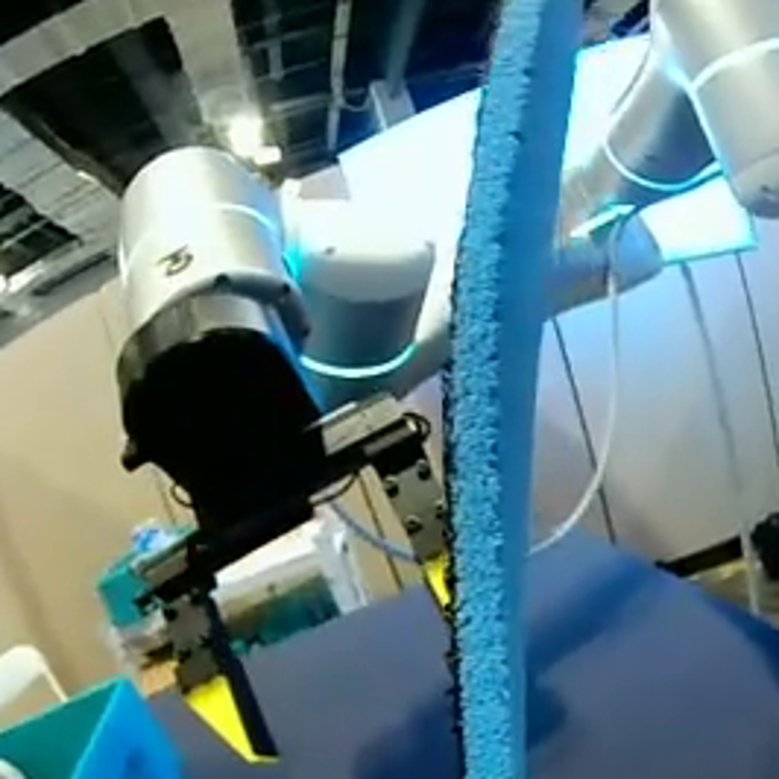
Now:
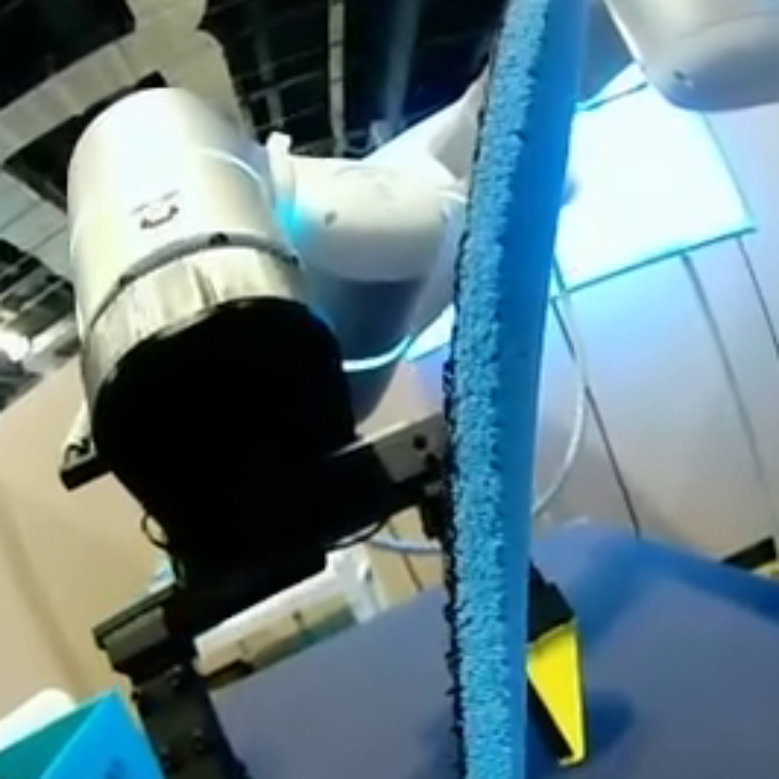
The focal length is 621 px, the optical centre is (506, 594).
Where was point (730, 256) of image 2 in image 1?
[727, 269]
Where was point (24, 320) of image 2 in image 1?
[3, 258]
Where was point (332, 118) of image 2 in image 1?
[332, 75]
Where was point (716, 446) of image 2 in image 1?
[692, 446]
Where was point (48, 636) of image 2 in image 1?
[18, 591]
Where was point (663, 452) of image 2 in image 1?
[640, 448]
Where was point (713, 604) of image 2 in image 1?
[699, 632]
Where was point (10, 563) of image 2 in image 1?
out of view
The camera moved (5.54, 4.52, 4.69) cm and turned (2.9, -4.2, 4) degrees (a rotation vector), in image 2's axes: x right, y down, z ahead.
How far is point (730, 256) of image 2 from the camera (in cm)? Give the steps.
Same point in image 1: (727, 269)
Lens distortion: too large to triangulate
Depth by eye ~ 199.3 cm
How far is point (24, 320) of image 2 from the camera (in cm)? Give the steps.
Same point in image 1: (3, 258)
Lens distortion: too large to triangulate
Depth by eye ~ 470.0 cm
